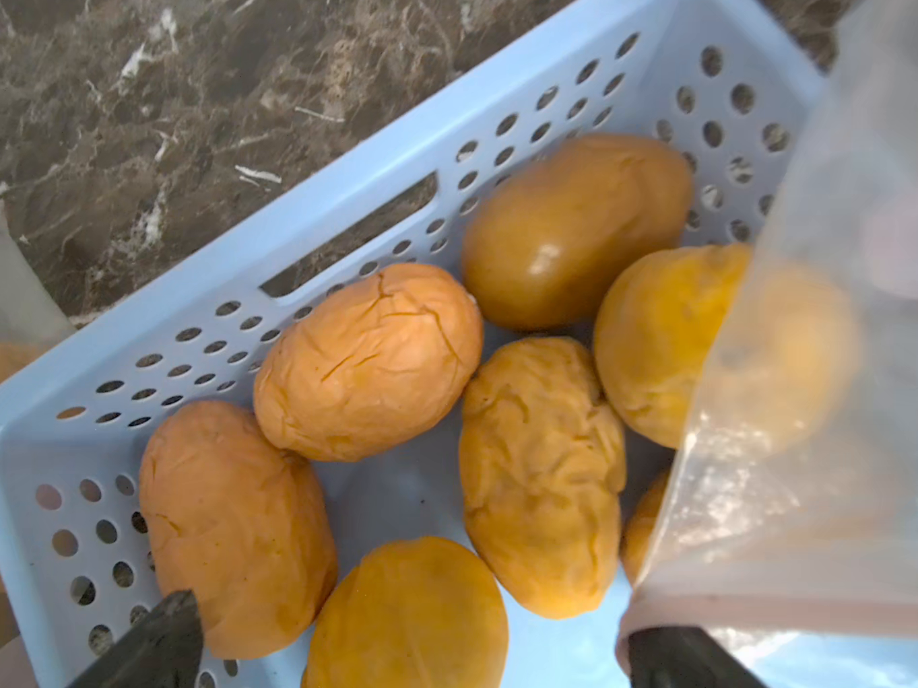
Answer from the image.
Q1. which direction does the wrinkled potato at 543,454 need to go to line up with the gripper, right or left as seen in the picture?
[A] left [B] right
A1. [A]

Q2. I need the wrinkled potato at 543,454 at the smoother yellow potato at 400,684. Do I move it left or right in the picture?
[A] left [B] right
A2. [A]

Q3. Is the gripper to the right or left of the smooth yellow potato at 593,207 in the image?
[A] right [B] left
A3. [B]

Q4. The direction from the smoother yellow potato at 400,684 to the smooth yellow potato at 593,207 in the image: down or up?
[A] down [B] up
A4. [B]

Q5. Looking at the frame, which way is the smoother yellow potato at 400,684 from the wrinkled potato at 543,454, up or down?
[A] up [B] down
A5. [B]

